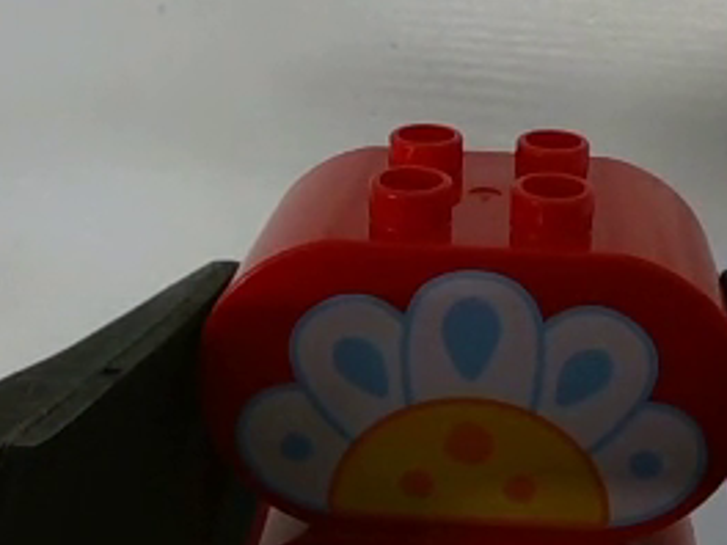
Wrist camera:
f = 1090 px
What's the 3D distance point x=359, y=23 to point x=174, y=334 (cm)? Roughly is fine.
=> Somewhere around 18 cm.
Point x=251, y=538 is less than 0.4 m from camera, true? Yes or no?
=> Yes
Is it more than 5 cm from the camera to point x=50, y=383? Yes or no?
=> Yes
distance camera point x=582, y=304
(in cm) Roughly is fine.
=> The camera is 11 cm from point x=582, y=304.
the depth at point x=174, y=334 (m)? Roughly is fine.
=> Point x=174, y=334 sits about 0.12 m away.
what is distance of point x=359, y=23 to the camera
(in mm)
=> The depth is 289 mm.
